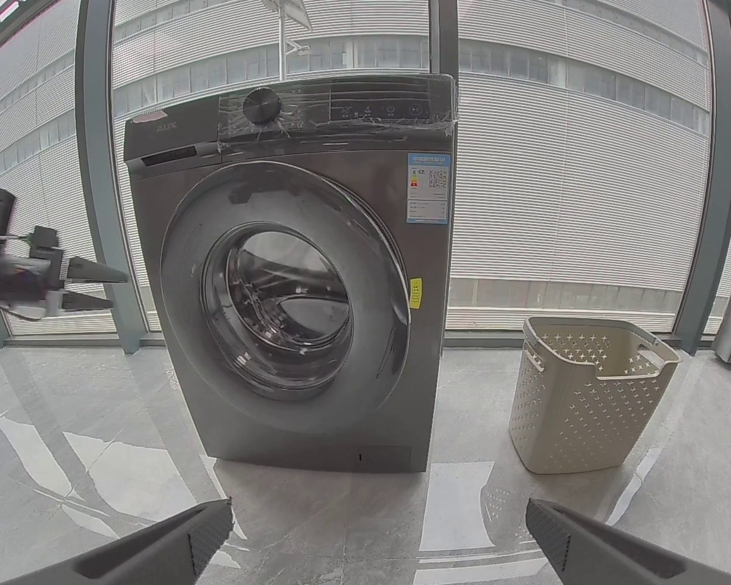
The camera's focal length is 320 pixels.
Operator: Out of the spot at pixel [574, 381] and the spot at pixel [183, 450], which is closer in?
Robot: The spot at pixel [574, 381].
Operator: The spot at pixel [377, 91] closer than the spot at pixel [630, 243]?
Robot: Yes.
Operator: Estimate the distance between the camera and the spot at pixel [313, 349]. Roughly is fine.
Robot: 25 inches.
